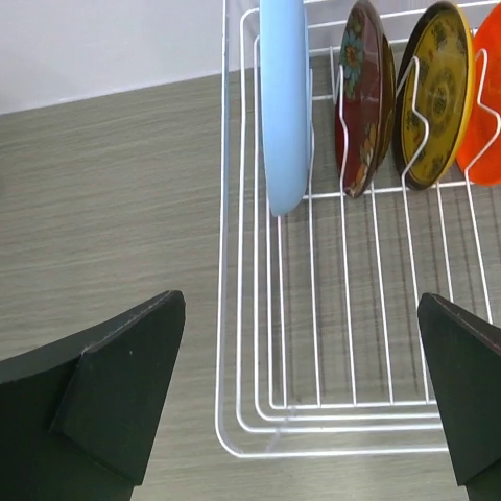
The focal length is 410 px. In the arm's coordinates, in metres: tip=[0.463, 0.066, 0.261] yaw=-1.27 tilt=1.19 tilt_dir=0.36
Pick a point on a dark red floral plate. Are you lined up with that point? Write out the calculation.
Dark red floral plate: pixel (365, 54)
Where the gripper would land, going straight down: (343, 349)
Gap right in the image ≈ 0.031 m
Gap up in the image ≈ 0.223 m
Image right, in the arm's axes = (cos(yaw), sin(yaw)) = (cos(-1.27), sin(-1.27)) = (0.296, -0.955)
Image up, in the arm's axes = (-sin(yaw), cos(yaw)) = (0.955, 0.296)
Move = gap right × image right + gap up × image up = 0.031 × (0.296, -0.955) + 0.223 × (0.955, 0.296) = (0.222, 0.036) m
Goal = tip + move = (0.463, 0.066) + (0.222, 0.036) = (0.685, 0.102) m
Length of the move = √(0.222² + 0.036²) = 0.225 m
Lined up (within 0.02 m)? 0.225 ≥ 0.02, so no
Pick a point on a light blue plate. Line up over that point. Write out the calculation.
Light blue plate: pixel (285, 46)
Where the gripper would land, going straight down: (343, 349)
Gap right in the image ≈ -0.017 m
Gap up in the image ≈ 0.160 m
Image right, in the arm's axes = (cos(yaw), sin(yaw)) = (cos(-1.27), sin(-1.27)) = (0.296, -0.955)
Image up, in the arm's axes = (-sin(yaw), cos(yaw)) = (0.955, 0.296)
Move = gap right × image right + gap up × image up = -0.017 × (0.296, -0.955) + 0.160 × (0.955, 0.296) = (0.148, 0.064) m
Goal = tip + move = (0.463, 0.066) + (0.148, 0.064) = (0.611, 0.130) m
Length of the move = √(0.148² + 0.064²) = 0.161 m
Lined up before the move (within 0.02 m)? 0.161 ≥ 0.02, so no
